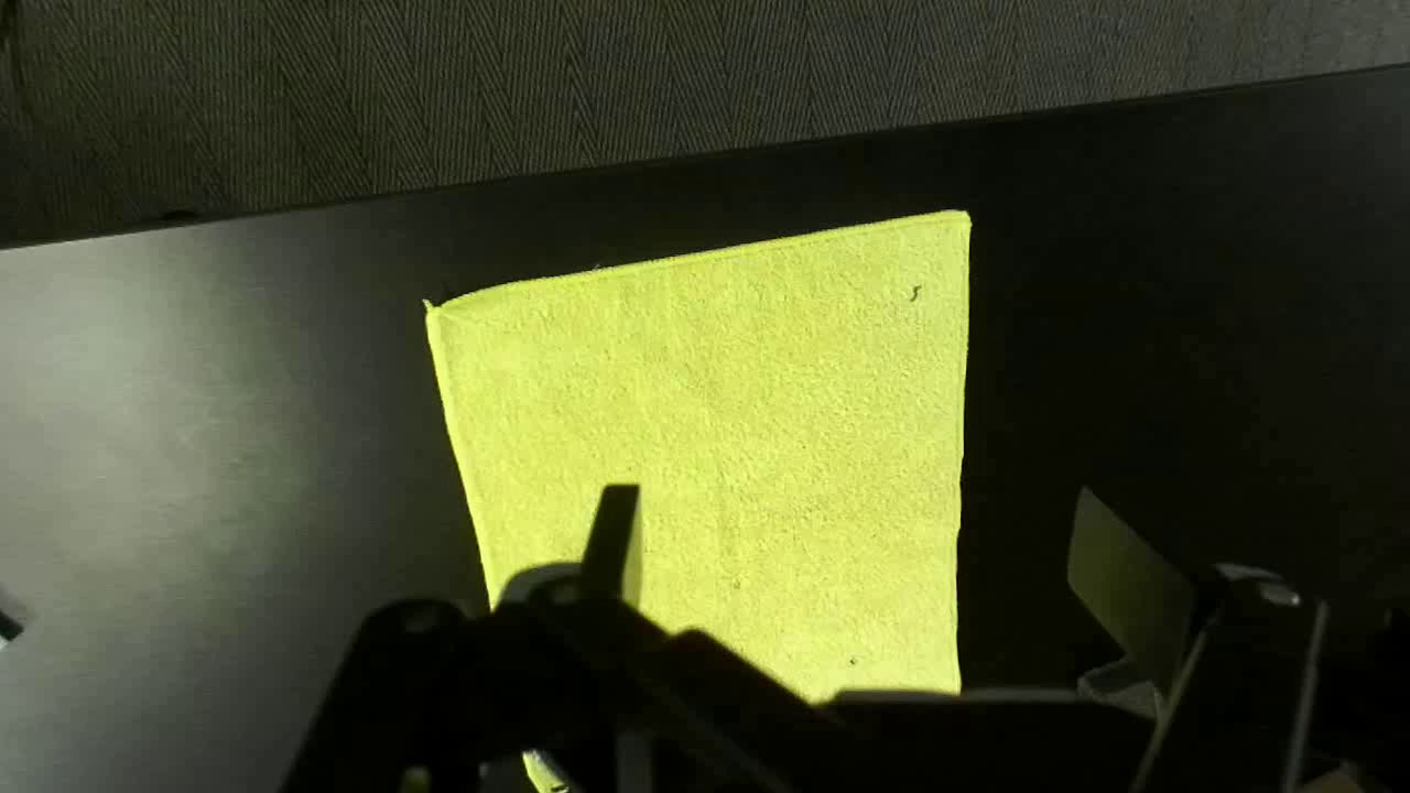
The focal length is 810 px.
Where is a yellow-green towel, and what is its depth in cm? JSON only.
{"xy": [736, 376], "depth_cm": 49.0}
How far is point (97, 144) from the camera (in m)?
1.016
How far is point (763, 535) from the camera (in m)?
0.532
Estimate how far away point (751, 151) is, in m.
0.445
